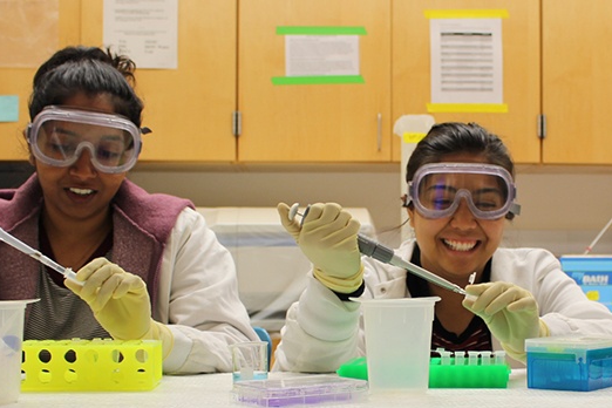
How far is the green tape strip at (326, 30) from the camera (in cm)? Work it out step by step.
Edges: (275, 30), (366, 30)
Real size: about 31.8 cm
Size in the image = 366 - 275 = 91 px
Focal length: about 910 px
Depth = focal length * real size / size in the image = 910 * 31.8 / 91 = 318.0 cm
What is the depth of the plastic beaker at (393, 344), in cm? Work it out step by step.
Edges: (398, 298), (398, 391)
Real size: about 11.9 cm
Size in the image = 391 - 298 = 93 px
Depth = focal length * real size / size in the image = 910 * 11.9 / 93 = 116.4 cm
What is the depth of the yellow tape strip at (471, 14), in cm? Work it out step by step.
Edges: (423, 14), (508, 13)
Real size: about 29.9 cm
Size in the image = sqrt((508 - 423)^2 + (14 - 13)^2) = 85 px
Depth = focal length * real size / size in the image = 910 * 29.9 / 85 = 320.1 cm
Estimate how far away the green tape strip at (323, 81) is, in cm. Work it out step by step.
Edges: (271, 81), (363, 79)
Real size: about 32.3 cm
Size in the image = sqrt((363 - 271)^2 + (81 - 79)^2) = 92 px
Depth = focal length * real size / size in the image = 910 * 32.3 / 92 = 319.5 cm
